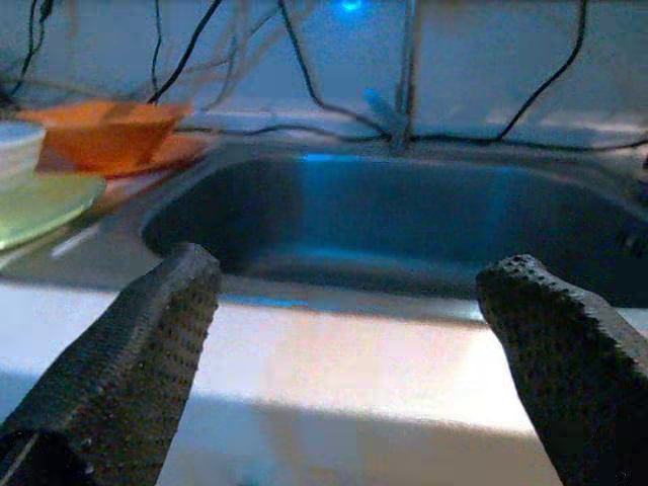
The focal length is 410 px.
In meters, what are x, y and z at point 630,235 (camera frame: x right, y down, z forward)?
(0.299, -0.002, 0.392)

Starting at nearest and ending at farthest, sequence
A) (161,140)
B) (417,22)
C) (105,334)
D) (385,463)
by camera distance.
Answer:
(105,334), (385,463), (161,140), (417,22)

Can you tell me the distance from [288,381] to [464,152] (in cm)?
49.5

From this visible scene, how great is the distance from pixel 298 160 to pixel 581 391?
52.7 centimetres

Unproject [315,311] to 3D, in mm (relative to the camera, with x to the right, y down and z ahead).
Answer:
(-5, 41, 223)

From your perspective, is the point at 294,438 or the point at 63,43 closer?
the point at 294,438

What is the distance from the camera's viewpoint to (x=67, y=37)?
630mm

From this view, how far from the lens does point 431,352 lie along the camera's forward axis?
0.641 feet

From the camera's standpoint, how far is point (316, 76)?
0.597 m

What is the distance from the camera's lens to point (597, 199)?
449mm

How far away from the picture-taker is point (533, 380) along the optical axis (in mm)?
80

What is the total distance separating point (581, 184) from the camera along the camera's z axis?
0.479m

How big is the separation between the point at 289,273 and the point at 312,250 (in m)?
0.051

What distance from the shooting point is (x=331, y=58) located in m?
0.583

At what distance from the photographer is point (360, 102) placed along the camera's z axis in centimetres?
60.5

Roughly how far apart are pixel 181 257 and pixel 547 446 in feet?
0.269

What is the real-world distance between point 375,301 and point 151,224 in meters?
0.220

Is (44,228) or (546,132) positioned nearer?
(44,228)

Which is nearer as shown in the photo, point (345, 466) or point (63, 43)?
point (345, 466)

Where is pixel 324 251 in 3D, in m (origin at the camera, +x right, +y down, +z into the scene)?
(0.001, 0.021, 0.615)

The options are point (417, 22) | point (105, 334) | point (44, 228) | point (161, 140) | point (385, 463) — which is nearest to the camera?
point (105, 334)

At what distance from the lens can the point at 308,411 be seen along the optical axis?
0.167 metres

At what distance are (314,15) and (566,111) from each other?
0.387m
